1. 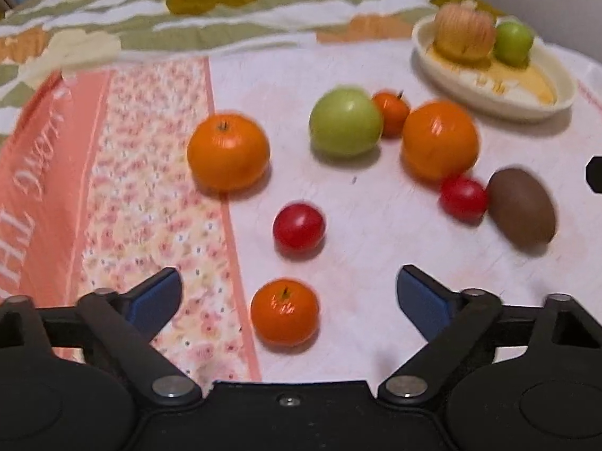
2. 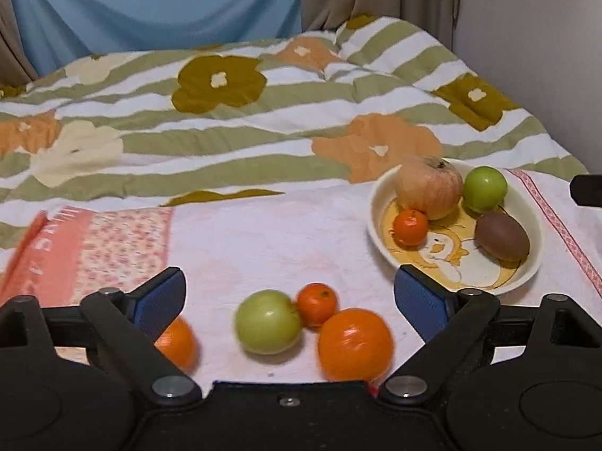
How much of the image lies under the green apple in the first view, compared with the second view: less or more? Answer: more
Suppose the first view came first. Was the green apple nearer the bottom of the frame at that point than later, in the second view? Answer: no
